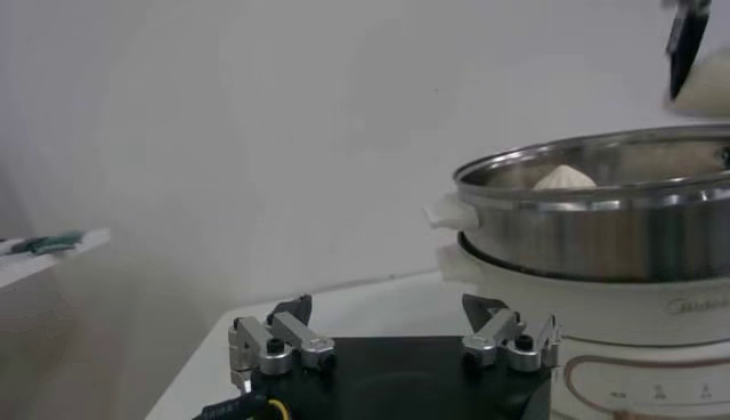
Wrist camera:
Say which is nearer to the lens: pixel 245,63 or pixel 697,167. pixel 697,167
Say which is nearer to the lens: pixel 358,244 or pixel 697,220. pixel 697,220
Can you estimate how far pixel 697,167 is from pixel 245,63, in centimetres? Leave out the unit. 63.1
